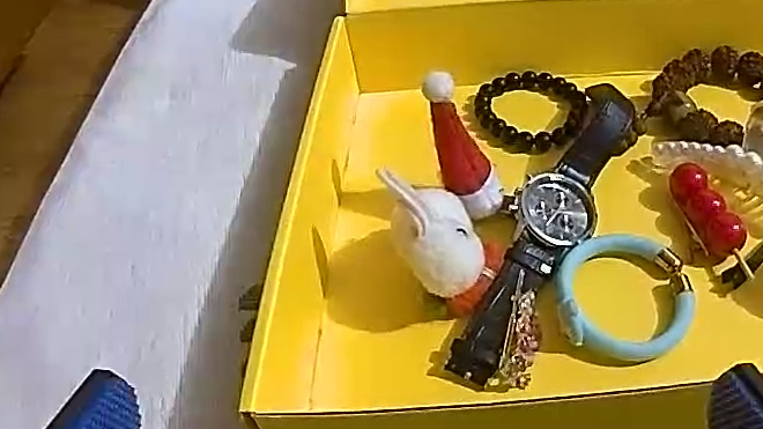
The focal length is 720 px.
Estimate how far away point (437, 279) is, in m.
0.280
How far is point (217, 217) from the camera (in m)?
0.363
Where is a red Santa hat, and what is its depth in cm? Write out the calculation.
Location: (466, 174)
Opposite edges: (424, 81), (486, 215)
Apparent size = sqrt((486 - 424)**2 + (215 - 81)**2) = 148 px
True size ~ 7.0 cm
Distance = focal length * true size / apparent size = 720 * 7.0 / 148 = 34.1 cm
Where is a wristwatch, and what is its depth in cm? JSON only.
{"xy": [556, 215], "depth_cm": 32.2}
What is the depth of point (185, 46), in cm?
50.3
